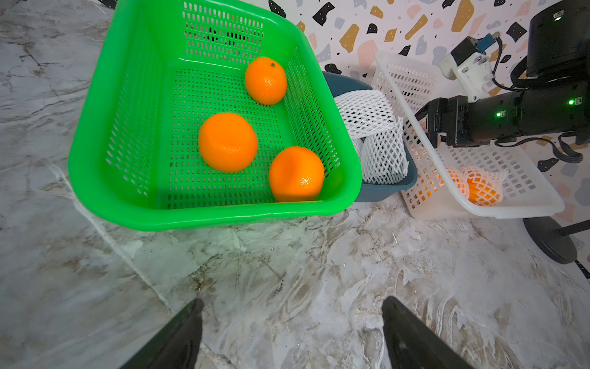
<question>Getting the orange at (228, 140) to the dark blue bin at (373, 196) means moving it which way on screen, right or left?</question>
<answer>right</answer>
<question>To get to the dark blue bin at (373, 196) in this view, which way must the green basket at (179, 49) slide, left or right?</question>
<answer>right</answer>
<question>Where is the dark blue bin at (373, 196) vertically in the frame compared to the orange at (228, 140), up or down?</question>
<answer>down</answer>
<question>Which way in the image should the gripper move, vertically, to back off from the green basket at (179, 49)? Reply with up or down.</question>
<answer>down</answer>
